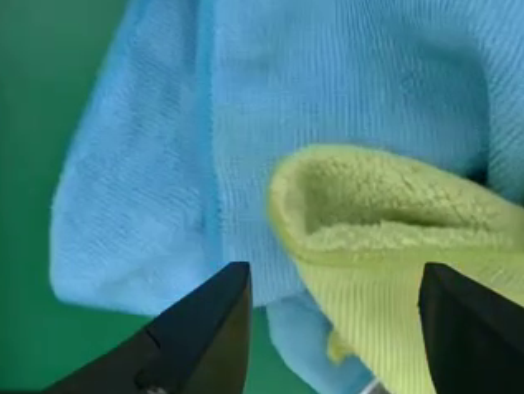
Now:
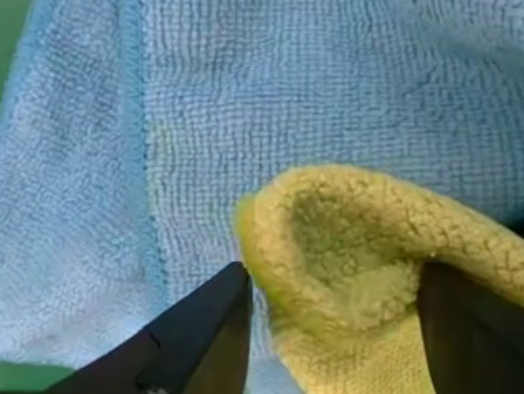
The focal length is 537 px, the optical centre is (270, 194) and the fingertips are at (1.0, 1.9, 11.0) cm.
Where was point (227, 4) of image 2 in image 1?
[271, 22]
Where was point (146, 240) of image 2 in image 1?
[208, 194]
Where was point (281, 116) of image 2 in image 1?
[311, 100]
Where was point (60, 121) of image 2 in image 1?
[137, 112]
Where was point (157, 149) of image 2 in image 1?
[220, 125]
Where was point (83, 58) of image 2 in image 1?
[157, 65]
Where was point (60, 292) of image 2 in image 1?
[132, 242]
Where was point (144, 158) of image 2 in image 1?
[210, 131]
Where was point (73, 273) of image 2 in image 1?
[144, 227]
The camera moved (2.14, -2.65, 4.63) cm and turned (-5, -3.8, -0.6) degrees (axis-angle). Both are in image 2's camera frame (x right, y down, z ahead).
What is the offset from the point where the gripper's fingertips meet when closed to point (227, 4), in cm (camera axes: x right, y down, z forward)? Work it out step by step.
In image 1: (271, 22)
Lens distortion: small
With the camera's turn undone = (271, 22) rotated by (5, 3.8, 0.6) degrees = (309, -32)
Disparity in x = 309 − 227 = 82 px
Pixels from centre = 309 − 270 = 39 px
Depth = (focal length × move right − pixels from centre × move ahead) / disparity = (537 × 2.14 − 39 × 4.63) / 82 = (1149.18 − 180.57) / 82 = 968.61 / 82 = 11.8 cm
Right of the camera = (x − centre x) × depth / focal length = (227 − 270) × 11.8 / 537 = -0.9 cm
Down from the camera = (y − centre y) × depth / focal length = (4 − 194) × 11.8 / 537 = -4.2 cm
From the fingertips = (right, down, depth) − fingertips = (-0.9, -4.2, 11.8) − (1.0, 1.9, 11.0) = (-1.9, -6.1, 0.8) cm
Would the fingertips close on that exact spot? no
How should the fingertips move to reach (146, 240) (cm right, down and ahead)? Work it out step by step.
In image 1: (208, 194)
Lens distortion: small
With the camera's turn undone = (208, 194) rotated by (5, 3.8, 0.6) degrees = (244, 147)
Disparity in x = 244 − 146 = 98 px
Pixels from centre = 244 − 270 = -26 px
Depth = (focal length × move right − pixels from centre × move ahead) / disparity = (537 × 2.14 − (-26) × 4.63) / 98 = (1149.18 − (-120.38)) / 98 = 1269.56 / 98 = 13.0 cm
Right of the camera = (x − centre x) × depth / focal length = (146 − 270) × 13.0 / 537 = -3.0 cm
Down from the camera = (y − centre y) × depth / focal length = (240 − 194) × 13.0 / 537 = 1.1 cm
From the fingertips = (right, down, depth) − fingertips = (-3.0, 1.1, 13.0) − (1.0, 1.9, 11.0) = (-4.0, -0.8, 2.0) cm
Would the fingertips close on that exact spot? no
